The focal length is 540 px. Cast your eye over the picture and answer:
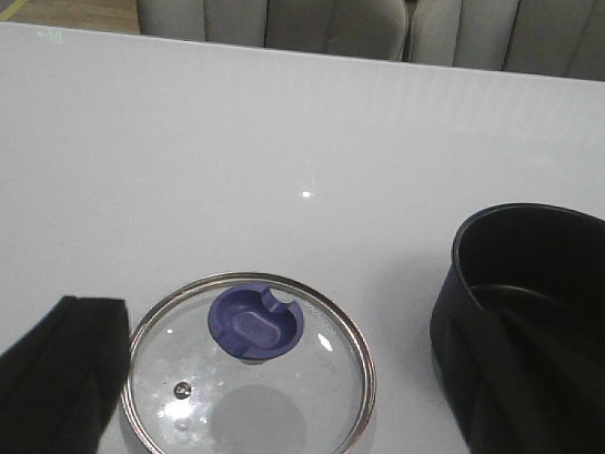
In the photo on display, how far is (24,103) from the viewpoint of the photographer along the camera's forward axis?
618 millimetres

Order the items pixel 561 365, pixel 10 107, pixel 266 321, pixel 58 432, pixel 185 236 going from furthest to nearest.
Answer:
pixel 10 107
pixel 185 236
pixel 266 321
pixel 561 365
pixel 58 432

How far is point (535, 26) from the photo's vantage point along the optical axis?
1.11m

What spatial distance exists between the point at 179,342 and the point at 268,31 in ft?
2.78

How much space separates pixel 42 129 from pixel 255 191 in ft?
0.81

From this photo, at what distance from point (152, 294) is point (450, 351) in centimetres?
35.8

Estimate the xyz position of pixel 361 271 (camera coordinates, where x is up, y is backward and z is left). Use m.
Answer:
(-0.039, -0.477, -0.051)

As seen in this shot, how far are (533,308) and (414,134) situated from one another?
28.9cm

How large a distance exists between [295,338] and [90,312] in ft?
0.86

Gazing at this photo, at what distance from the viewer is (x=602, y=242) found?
42.3 cm

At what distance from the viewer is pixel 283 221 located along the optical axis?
519mm

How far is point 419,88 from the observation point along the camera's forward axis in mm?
788

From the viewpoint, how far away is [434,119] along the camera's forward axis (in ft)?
2.36

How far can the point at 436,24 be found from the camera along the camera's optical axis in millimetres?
1030

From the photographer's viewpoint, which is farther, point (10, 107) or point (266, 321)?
point (10, 107)

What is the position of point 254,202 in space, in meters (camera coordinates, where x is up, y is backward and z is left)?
(0.024, -0.535, 0.047)

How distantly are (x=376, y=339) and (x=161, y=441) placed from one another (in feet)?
0.56

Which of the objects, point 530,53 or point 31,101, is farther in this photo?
point 530,53

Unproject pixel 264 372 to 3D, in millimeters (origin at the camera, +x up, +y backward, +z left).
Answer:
(-102, -387, 27)

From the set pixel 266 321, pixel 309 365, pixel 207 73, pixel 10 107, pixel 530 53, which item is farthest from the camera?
pixel 530 53

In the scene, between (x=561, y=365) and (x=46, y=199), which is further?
(x=46, y=199)

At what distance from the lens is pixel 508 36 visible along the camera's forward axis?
1.13m

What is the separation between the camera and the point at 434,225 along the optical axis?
0.54 m
